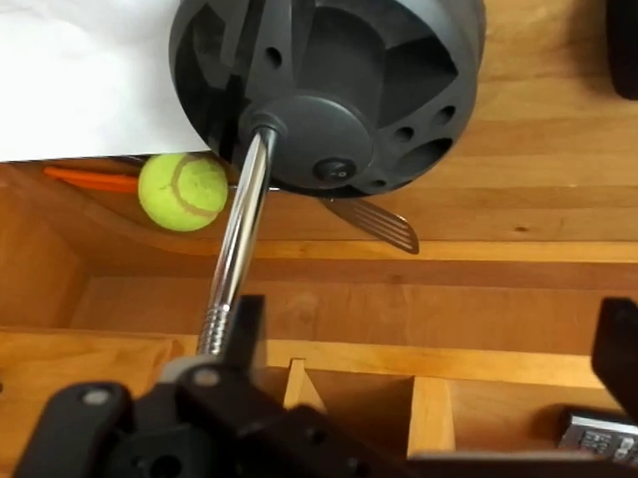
<question>checking depth order, the spot at pixel [533, 327] or the small round black button at pixel [334, 170] nearer the camera?</question>
<answer>The small round black button at pixel [334, 170].</answer>
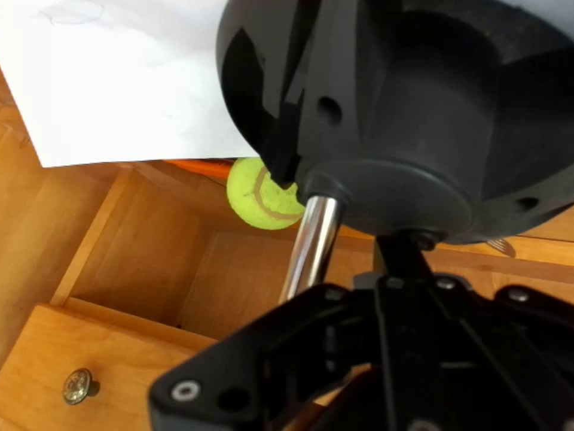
<question>checking depth order, the tennis ball at pixel [263, 194] or the spot at pixel [332, 61] nearer the camera?</question>
<answer>The spot at pixel [332, 61].</answer>
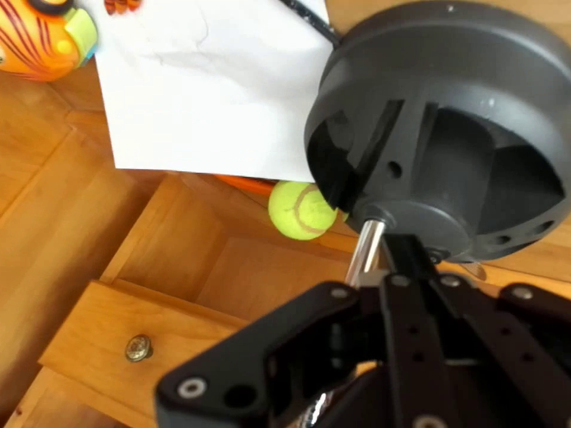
<question>checking depth order, the spot at pixel [110, 152] or the tennis ball at pixel [302, 211] nearer the camera?</question>
<answer>The tennis ball at pixel [302, 211].</answer>
